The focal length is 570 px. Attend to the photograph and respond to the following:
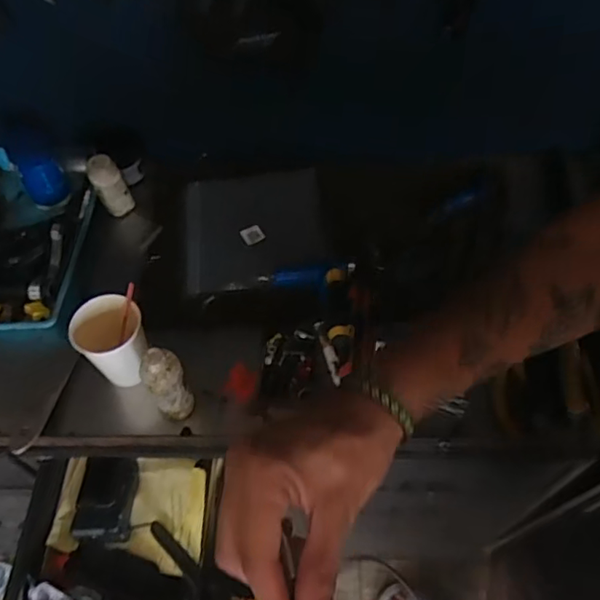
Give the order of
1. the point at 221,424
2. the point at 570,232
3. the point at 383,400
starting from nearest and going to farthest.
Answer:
1. the point at 383,400
2. the point at 570,232
3. the point at 221,424

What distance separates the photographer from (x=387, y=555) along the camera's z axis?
4.447 ft

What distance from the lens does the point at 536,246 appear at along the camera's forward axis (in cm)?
36.4

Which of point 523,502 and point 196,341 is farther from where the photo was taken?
point 523,502

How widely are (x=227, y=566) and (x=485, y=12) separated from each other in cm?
62.4

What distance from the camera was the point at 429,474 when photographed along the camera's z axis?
788 mm

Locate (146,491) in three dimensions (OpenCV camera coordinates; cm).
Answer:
(-21.3, 26.6, 79.2)

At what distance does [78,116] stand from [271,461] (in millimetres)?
623

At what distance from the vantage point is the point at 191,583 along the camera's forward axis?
70.3 cm

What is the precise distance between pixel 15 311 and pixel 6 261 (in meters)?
0.061

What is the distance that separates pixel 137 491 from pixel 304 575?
0.572 meters

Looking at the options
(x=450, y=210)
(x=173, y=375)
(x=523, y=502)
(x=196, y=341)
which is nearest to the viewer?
(x=173, y=375)

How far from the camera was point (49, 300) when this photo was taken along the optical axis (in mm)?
672

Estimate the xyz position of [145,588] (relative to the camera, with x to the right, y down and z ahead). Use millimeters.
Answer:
(-191, 358, 705)

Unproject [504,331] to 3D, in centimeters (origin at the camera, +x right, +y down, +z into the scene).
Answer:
(13.1, 2.0, 36.5)

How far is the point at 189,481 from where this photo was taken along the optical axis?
2.464 ft

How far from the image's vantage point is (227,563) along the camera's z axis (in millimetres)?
305

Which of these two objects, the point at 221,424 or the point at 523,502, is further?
the point at 523,502

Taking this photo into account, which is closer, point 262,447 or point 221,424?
point 262,447

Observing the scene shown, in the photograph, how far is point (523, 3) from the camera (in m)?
0.637

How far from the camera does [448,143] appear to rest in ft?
2.632

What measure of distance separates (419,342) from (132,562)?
459mm

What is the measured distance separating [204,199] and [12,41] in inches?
11.24
